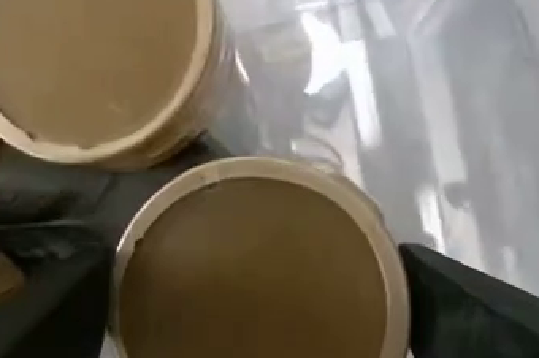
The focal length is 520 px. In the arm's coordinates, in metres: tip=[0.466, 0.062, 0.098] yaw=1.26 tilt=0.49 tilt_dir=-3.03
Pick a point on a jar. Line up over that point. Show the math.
Jar: pixel (259, 306)
Where the gripper would land: (258, 270)
Offset right in the image ~ 0.003 m
Offset up in the image ~ -0.005 m
Image right, in the arm's axes = (cos(yaw), sin(yaw)) = (cos(1.26), sin(1.26)) = (0.306, 0.952)
Image up, in the arm's axes = (-sin(yaw), cos(yaw)) = (-0.952, 0.306)
Move = offset right * image right + offset up * image up = 0.003 * (0.306, 0.952) + (-0.005) * (-0.952, 0.306) = (0.006, 0.001) m
New position = tip + move = (0.466, 0.062) + (0.006, 0.001) = (0.472, 0.063) m
Length of the move = sqrt(0.006**2 + 0.001**2) = 0.006 m
Lined up already (within 0.02 m)? 0.006 < 0.02, so yes
